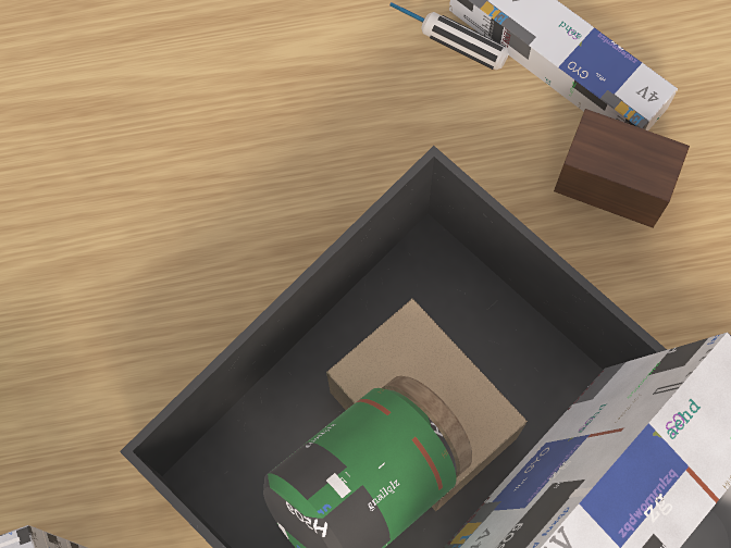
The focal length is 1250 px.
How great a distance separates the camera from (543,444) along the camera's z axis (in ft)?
2.716

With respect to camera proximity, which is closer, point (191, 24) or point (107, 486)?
point (107, 486)

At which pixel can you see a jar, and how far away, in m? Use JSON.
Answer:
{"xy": [370, 470], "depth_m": 0.765}

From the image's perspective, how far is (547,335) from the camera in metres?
0.959

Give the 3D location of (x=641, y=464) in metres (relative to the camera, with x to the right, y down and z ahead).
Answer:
(0.152, 0.105, 0.694)

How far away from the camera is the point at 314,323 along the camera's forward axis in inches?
37.76

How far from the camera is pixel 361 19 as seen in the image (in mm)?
1043

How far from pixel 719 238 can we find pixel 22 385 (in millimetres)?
551

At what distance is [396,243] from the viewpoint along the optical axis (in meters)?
0.978

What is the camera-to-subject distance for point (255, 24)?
104.3cm

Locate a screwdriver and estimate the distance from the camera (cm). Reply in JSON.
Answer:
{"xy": [461, 39], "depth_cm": 101.4}

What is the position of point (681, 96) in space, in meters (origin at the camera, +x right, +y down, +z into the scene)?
(0.255, -0.144, 1.019)

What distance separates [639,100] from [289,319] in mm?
325

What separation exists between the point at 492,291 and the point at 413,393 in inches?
7.59

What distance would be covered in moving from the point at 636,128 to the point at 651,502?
1.150ft

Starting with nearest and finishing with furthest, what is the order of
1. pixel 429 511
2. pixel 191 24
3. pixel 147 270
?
pixel 429 511 → pixel 147 270 → pixel 191 24

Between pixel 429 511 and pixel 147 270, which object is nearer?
pixel 429 511

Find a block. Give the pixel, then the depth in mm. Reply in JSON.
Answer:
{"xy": [621, 169], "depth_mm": 938}

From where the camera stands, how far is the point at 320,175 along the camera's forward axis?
100.2 cm

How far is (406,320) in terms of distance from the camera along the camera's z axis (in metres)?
0.888
